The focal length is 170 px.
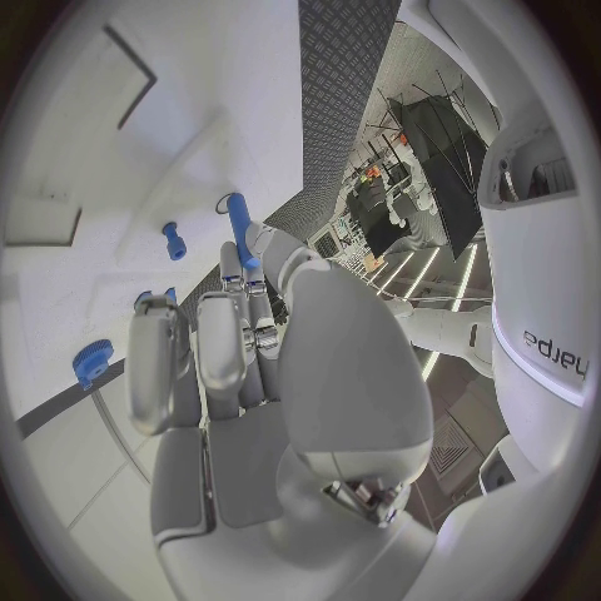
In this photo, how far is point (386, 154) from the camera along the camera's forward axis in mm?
1613

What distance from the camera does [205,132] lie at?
2.47 inches

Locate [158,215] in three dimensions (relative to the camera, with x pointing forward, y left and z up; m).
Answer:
(0.083, 0.088, 0.043)

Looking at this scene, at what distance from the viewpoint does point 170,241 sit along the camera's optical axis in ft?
0.318

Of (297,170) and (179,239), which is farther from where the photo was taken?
(297,170)

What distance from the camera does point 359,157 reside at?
1640 mm

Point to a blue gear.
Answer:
(90, 363)

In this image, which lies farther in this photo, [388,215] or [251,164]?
[388,215]

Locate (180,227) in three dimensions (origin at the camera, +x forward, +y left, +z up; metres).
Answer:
(0.109, 0.089, 0.045)

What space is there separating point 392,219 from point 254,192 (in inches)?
121.64

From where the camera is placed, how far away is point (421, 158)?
39.43 inches

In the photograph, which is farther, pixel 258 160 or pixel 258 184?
pixel 258 184

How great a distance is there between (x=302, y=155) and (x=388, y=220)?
3096mm

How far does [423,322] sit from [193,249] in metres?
0.475

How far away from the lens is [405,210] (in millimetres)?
1942

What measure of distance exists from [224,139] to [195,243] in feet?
0.301

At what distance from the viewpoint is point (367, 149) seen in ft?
5.021

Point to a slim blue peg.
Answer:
(239, 228)

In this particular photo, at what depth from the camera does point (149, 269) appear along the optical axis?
0.113 meters
